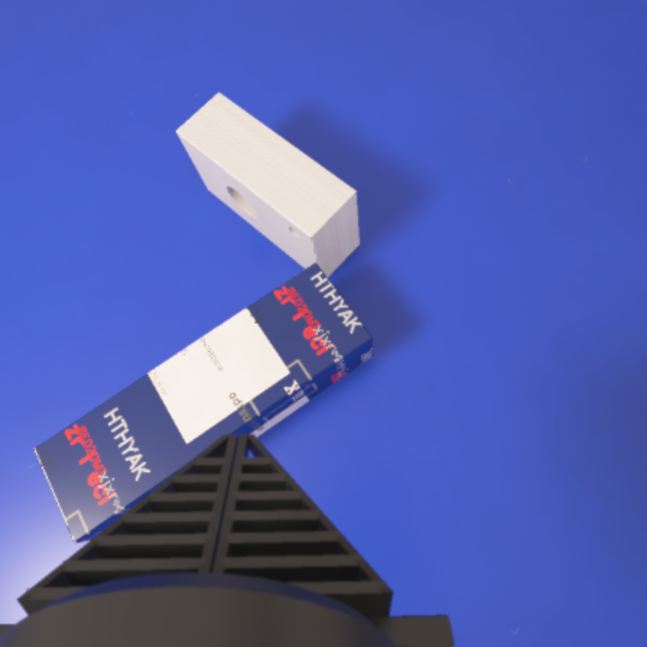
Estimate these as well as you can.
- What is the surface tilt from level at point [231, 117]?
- approx. 0 deg
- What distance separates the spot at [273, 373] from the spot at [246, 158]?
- approx. 13cm
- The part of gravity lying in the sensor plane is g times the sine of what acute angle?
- approx. 19 deg
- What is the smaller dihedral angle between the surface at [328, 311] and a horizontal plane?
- approx. 0 deg
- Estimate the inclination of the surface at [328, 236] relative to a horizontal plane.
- approx. 90 deg
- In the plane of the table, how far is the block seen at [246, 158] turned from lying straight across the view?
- approx. 42 deg
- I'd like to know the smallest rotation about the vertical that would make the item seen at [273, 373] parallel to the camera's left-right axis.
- approx. 34 deg
